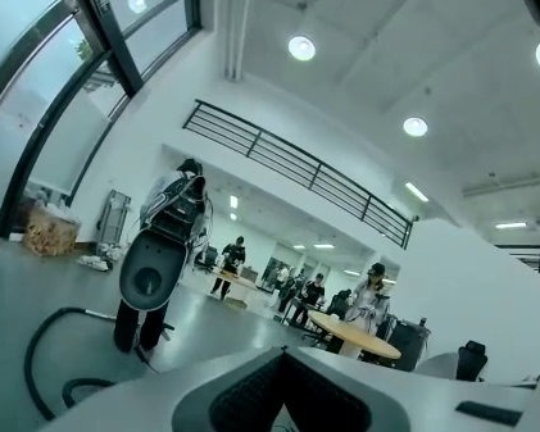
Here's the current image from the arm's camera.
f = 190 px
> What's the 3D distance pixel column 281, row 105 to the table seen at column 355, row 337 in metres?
4.53 metres.
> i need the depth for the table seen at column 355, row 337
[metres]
1.31 metres.
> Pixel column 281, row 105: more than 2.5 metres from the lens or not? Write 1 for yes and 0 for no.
1
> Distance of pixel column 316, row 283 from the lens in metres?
4.38 metres.
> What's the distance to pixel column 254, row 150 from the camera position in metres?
3.90 metres.
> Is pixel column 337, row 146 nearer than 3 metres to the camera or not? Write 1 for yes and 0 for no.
0
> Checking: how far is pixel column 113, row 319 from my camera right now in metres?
1.28 metres.
